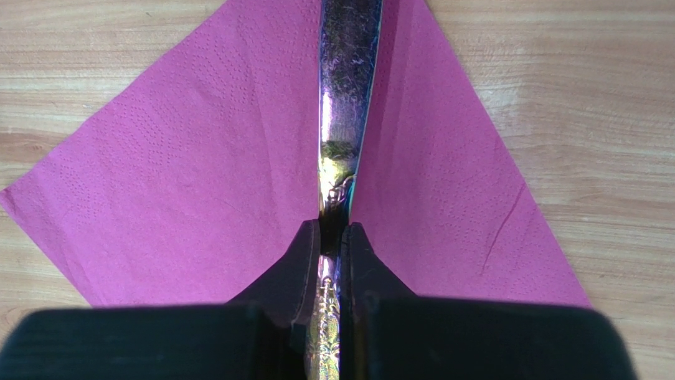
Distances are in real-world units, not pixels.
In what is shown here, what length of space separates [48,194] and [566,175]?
22.2cm

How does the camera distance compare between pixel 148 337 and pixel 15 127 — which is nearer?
pixel 148 337

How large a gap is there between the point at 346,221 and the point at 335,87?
0.046m

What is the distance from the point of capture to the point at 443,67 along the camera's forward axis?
0.142 meters

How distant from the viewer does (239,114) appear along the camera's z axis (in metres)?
0.158

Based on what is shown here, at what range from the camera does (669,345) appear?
0.163 m

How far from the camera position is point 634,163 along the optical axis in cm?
14.3

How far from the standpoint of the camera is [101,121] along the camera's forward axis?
168 millimetres

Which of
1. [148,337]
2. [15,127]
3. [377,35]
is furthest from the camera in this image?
[15,127]

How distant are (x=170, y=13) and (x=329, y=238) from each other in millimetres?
104

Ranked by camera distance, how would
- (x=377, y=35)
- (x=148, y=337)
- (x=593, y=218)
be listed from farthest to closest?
(x=593, y=218), (x=377, y=35), (x=148, y=337)

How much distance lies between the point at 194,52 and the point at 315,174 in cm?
6.6

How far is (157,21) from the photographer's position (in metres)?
0.151

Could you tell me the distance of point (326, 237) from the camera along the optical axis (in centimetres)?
13.5

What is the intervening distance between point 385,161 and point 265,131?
0.049 metres

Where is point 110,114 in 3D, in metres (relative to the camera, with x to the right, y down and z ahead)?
(-0.096, -0.032, 0.166)

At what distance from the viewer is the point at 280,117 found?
15.6 cm

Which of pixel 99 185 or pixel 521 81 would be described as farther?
pixel 99 185

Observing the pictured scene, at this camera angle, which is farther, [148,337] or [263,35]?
[263,35]

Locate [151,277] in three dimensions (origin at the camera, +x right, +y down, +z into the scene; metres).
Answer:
(-0.089, 0.042, 0.189)

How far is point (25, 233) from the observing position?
193 millimetres

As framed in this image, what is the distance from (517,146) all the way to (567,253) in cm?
4.9

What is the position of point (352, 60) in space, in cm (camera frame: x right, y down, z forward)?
(0.5, -4.2, 13.1)
